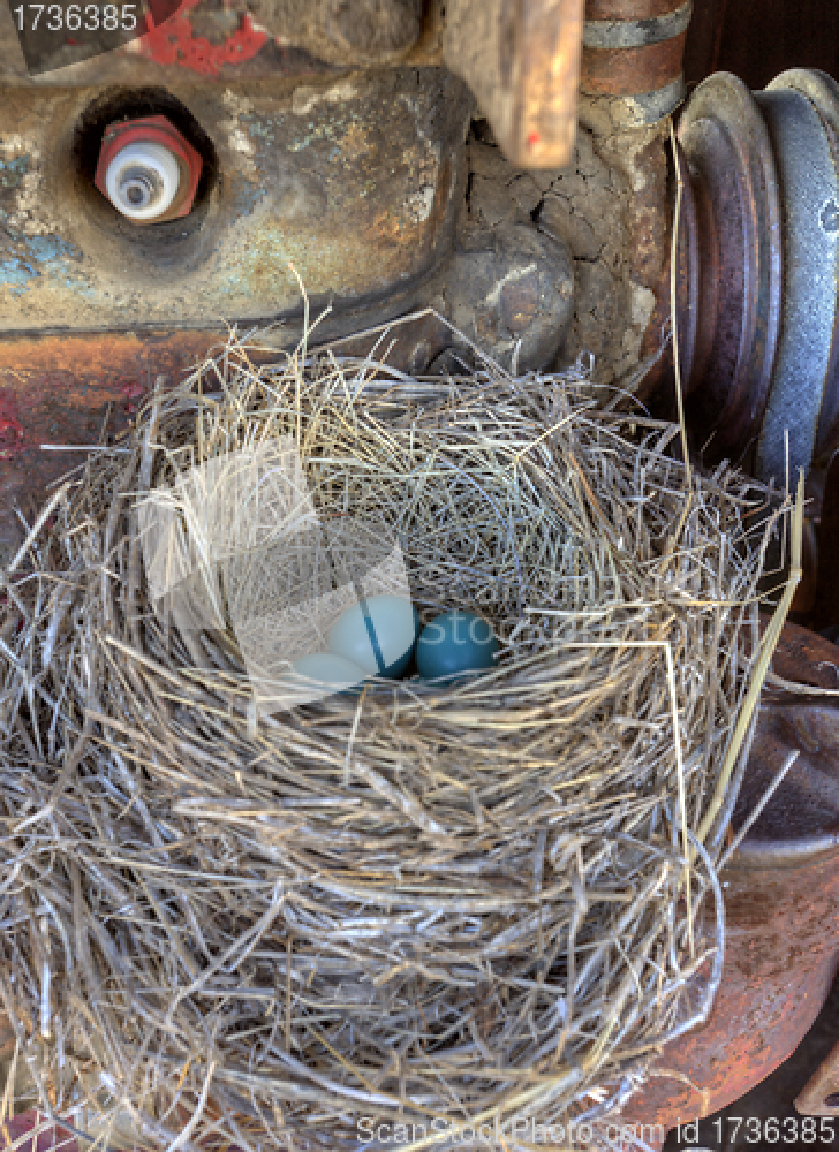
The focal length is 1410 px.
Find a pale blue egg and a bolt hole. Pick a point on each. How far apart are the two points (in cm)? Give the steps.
Pale blue egg: at (376, 634), depth ≈ 36.3 cm
Bolt hole: at (134, 194), depth ≈ 33.1 cm
Offset in the image plane ≈ 11.9 cm
Depth offset = 36.3 − 33.1 = 3.2 cm
Distance = √(offset in the image plane² + depth offset²) = √(11.9² + 3.2²) = 12.3 cm
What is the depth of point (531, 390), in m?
0.393
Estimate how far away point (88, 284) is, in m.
0.356
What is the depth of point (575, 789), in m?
0.316
